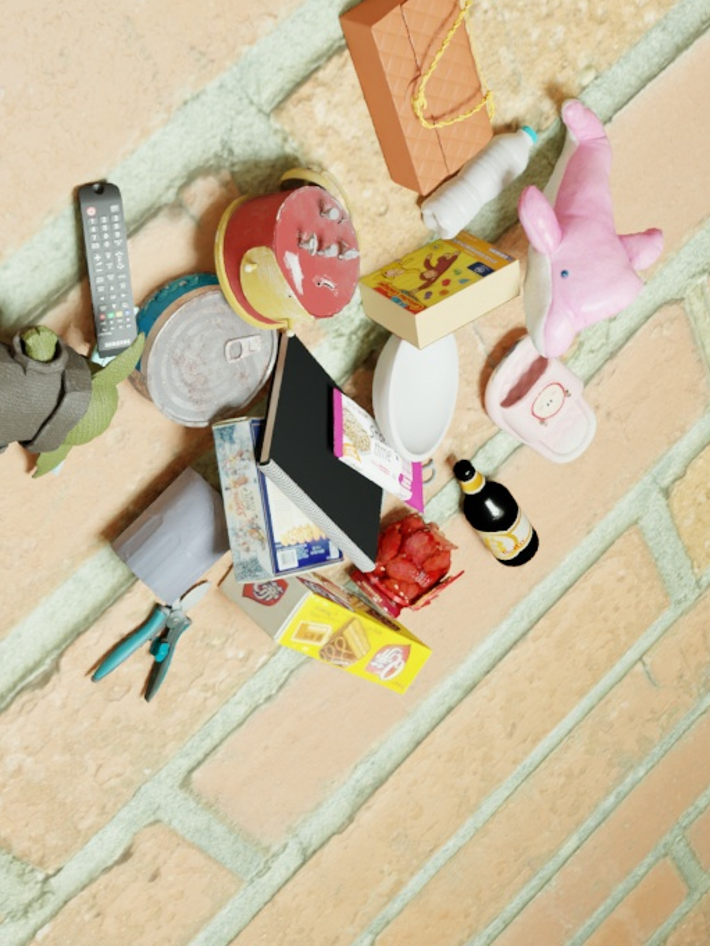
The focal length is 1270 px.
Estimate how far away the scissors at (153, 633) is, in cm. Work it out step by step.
Opposite edges: (209, 582), (143, 698)
Physical size across the line of sight ~ 13.2 cm
Size in the image = sqrt((209 - 143)**2 + (698 - 582)**2) = 133 px
Depth = focal length * physical size / size in the image = 1270 * 13.2 / 133 = 126.0 cm
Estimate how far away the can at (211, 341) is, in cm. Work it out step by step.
Opposite edges: (142, 305), (251, 403)
Physical size across the line of sight ~ 12.8 cm
Size in the image = sqrt((251 - 142)**2 + (403 - 305)**2) = 147 px
Depth = focal length * physical size / size in the image = 1270 * 12.8 / 147 = 110.6 cm
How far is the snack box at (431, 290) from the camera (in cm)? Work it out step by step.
Opposite edges: (376, 323), (508, 254)
Physical size across the line of sight ~ 14.3 cm
Size in the image = sqrt((508 - 376)**2 + (323 - 254)**2) = 149 px
Depth = focal length * physical size / size in the image = 1270 * 14.3 / 149 = 121.9 cm
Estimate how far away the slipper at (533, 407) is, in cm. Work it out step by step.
Opposite edges: (493, 369), (592, 440)
Physical size across the line of sight ~ 13.7 cm
Size in the image = sqrt((592 - 493)**2 + (440 - 369)**2) = 122 px
Depth = focal length * physical size / size in the image = 1270 * 13.7 / 122 = 142.6 cm
